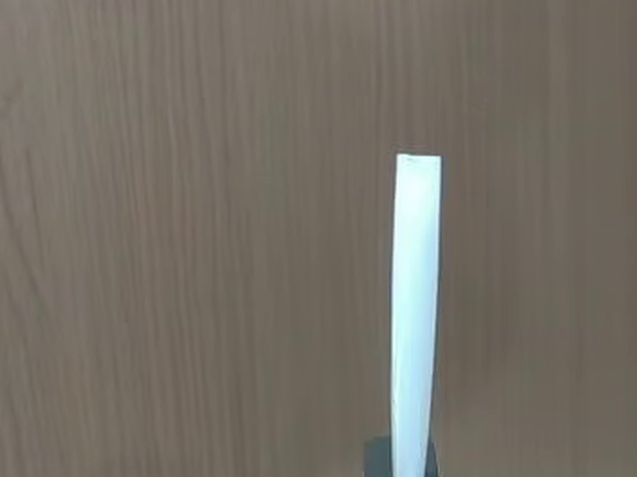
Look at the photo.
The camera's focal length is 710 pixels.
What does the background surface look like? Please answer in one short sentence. It is a brown surface with a wood-grain pattern.
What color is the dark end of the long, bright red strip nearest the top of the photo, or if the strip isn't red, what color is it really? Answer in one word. White
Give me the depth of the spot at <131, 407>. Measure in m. approximately 0.316 meters
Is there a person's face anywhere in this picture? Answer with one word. No
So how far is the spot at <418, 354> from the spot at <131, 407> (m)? approximately 0.208 meters
